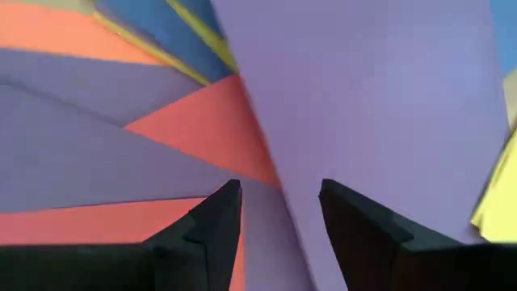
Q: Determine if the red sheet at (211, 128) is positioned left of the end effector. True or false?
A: True.
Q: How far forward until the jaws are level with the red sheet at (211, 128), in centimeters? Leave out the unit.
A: 5.1
